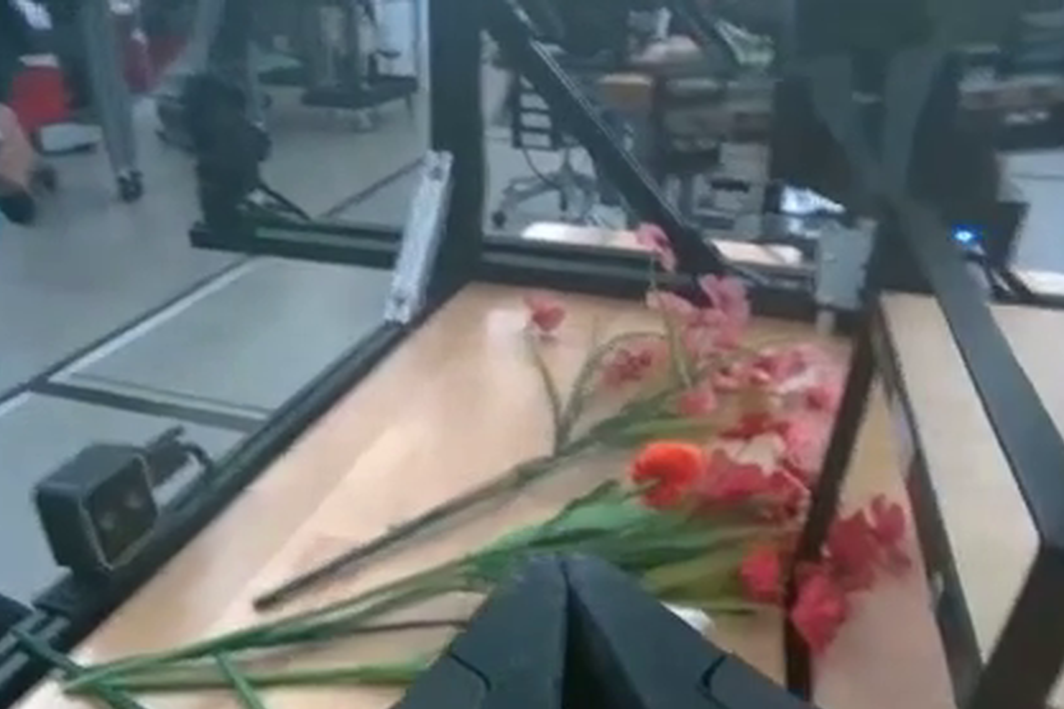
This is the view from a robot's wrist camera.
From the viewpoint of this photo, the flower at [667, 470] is 16.5 in away.
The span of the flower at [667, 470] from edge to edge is 1.4 in.
